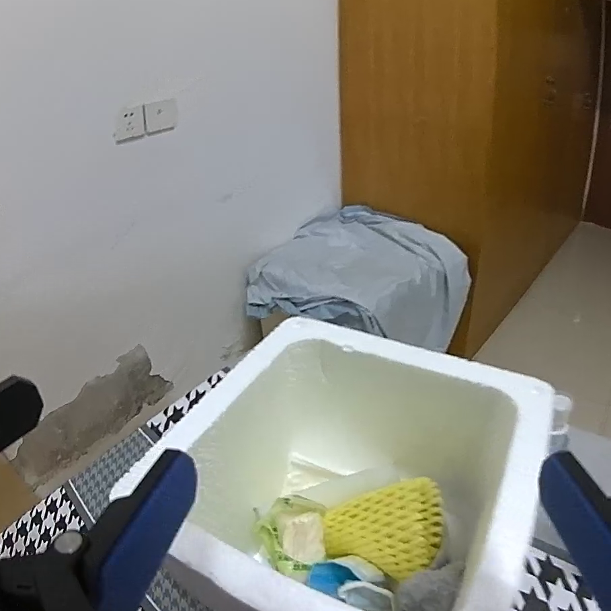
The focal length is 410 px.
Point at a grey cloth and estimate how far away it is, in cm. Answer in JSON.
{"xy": [364, 269], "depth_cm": 121.8}
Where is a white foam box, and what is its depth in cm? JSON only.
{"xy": [323, 400], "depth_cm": 28.5}
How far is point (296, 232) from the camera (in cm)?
144.3
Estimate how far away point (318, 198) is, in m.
1.465
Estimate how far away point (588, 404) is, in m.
1.450
